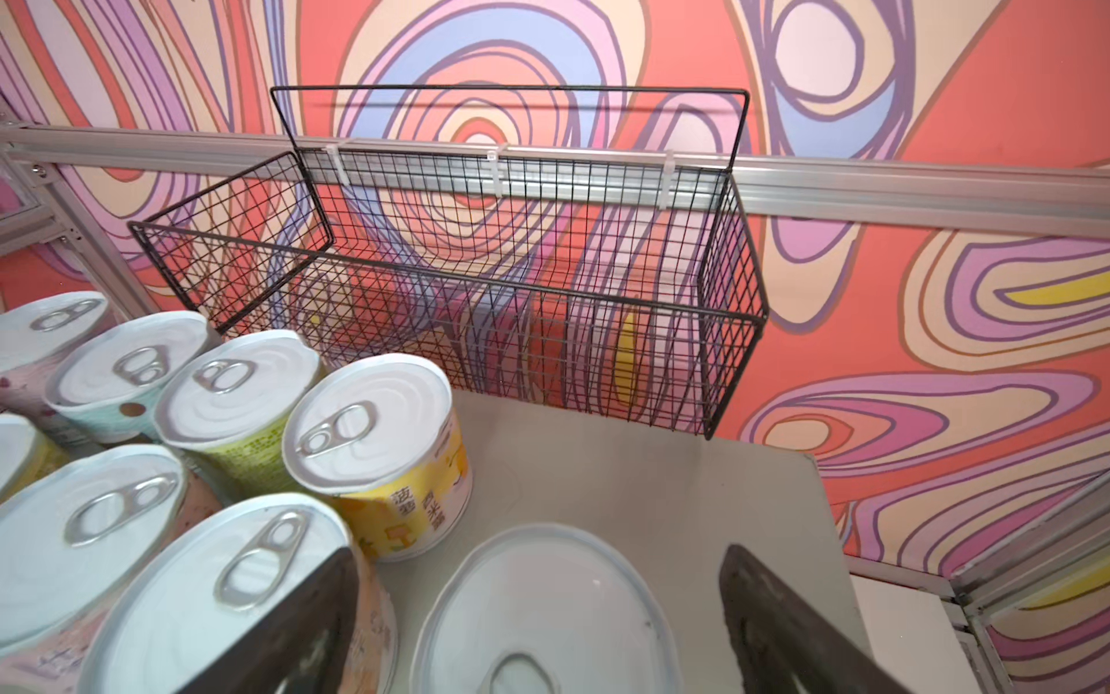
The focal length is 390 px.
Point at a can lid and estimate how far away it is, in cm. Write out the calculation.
Location: (545, 617)
Opposite edges: (432, 608), (660, 608)
Size in pixels = 660 - 432 = 228 px
True size ~ 6.9 cm
Depth = focal length * true size / size in pixels = 390 * 6.9 / 228 = 11.8 cm
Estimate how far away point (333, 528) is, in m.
0.143
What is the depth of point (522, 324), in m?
0.463
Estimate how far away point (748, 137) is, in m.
0.295
